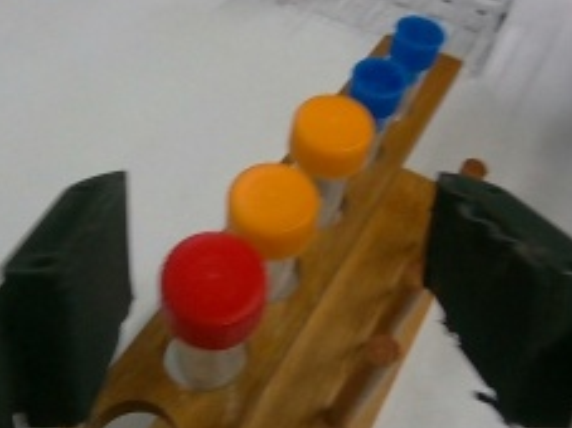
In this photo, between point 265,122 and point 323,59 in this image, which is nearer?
point 265,122

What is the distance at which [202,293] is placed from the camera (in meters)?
0.101

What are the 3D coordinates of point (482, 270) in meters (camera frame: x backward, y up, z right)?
(-0.084, -0.008, 0.028)

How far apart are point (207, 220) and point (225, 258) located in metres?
0.171

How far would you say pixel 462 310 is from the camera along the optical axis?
9.0 cm

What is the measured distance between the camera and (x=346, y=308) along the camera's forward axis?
0.771 ft

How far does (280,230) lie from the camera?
120 millimetres

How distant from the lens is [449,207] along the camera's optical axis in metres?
0.092

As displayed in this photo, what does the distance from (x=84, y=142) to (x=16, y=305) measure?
0.249 meters

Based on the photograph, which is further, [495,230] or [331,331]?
[331,331]

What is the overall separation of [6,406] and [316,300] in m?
0.114

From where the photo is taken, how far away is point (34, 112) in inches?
12.15

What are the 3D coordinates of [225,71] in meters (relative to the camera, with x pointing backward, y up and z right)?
(-0.350, 0.092, -0.040)

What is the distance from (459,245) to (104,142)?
0.824 feet

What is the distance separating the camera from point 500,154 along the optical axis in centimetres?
32.6

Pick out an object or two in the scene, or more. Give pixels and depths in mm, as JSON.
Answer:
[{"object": "red-capped tube", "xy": [215, 290], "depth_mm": 101}]

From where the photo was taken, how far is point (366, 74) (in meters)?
0.163

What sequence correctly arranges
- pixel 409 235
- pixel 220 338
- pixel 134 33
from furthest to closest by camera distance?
pixel 134 33, pixel 409 235, pixel 220 338
